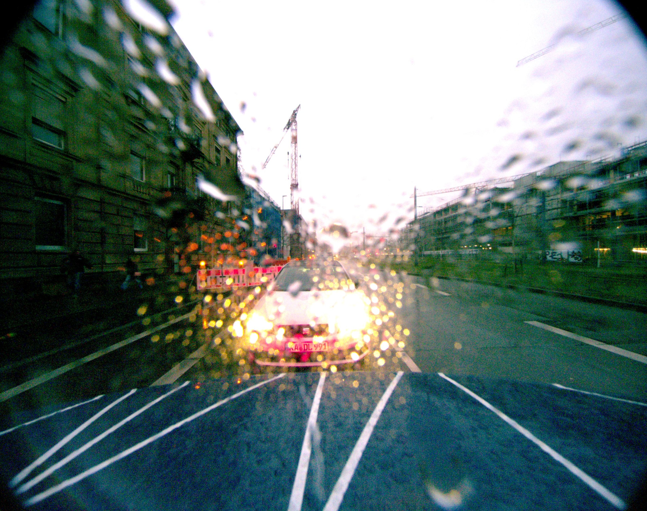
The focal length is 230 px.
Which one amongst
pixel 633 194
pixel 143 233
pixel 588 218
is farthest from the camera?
pixel 588 218

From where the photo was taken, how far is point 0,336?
472 cm

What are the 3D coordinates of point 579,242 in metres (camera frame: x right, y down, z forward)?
(50.38, -3.05, 44.93)

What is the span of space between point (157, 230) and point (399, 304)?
13.2 m

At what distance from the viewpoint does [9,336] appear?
486cm

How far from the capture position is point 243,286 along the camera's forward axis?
11.0 meters

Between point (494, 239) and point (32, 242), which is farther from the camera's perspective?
point (494, 239)

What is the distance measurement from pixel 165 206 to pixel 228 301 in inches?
271

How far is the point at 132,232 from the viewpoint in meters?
11.1

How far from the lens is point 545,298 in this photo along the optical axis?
24.1 feet

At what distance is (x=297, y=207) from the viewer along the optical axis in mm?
39689

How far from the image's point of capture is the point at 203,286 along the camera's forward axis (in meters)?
10.3

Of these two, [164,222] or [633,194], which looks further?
[633,194]

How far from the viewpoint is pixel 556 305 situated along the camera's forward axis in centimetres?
673

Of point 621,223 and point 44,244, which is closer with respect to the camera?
point 44,244

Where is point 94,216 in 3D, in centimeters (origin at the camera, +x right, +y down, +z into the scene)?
(-939, -168, 927)

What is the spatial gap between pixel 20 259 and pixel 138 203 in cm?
509

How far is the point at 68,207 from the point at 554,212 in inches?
2685

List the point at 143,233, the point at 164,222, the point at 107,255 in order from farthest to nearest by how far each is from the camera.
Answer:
1. the point at 164,222
2. the point at 143,233
3. the point at 107,255

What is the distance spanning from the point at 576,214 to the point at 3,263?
6473cm

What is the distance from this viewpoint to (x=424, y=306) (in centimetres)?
686

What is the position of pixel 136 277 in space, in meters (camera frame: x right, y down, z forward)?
(-7.83, 0.79, 9.48)

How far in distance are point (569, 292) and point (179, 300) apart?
1455 cm
